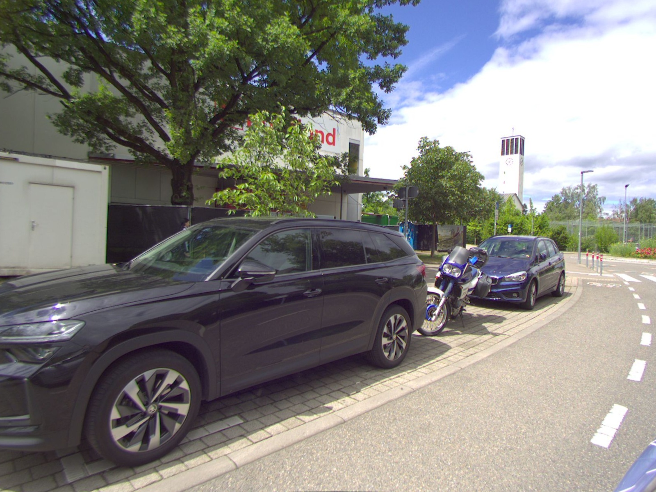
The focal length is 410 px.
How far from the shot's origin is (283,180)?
28.1 feet

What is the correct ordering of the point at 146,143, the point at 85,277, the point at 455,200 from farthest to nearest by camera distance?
the point at 455,200
the point at 146,143
the point at 85,277

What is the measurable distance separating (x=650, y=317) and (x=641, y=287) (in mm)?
5861

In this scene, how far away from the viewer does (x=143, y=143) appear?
16.9 metres

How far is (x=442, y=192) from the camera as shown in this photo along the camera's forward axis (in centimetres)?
2082

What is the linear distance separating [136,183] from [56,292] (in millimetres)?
22399

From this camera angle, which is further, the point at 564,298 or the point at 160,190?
the point at 160,190

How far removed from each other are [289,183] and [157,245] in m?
4.38

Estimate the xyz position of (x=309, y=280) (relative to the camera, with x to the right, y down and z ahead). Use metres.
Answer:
(-0.17, 0.31, 3.75)

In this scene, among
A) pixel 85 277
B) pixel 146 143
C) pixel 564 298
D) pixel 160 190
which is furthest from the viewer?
pixel 160 190

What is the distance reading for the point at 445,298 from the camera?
619 centimetres

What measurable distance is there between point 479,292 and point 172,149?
7.99 m

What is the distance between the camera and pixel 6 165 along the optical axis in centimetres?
970

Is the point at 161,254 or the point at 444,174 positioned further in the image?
the point at 444,174

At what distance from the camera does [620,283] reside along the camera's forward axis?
44.5 ft

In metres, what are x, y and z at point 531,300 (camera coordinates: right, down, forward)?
(4.34, 1.12, 8.61)

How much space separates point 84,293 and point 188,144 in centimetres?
902

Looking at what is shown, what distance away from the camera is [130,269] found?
3.45 m

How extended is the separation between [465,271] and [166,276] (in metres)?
4.44

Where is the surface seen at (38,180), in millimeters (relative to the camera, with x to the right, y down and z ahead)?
(-7055, -1545, 10066)

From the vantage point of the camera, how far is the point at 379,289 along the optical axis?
14.0ft

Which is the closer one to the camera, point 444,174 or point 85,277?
point 85,277

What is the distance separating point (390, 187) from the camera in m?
23.7
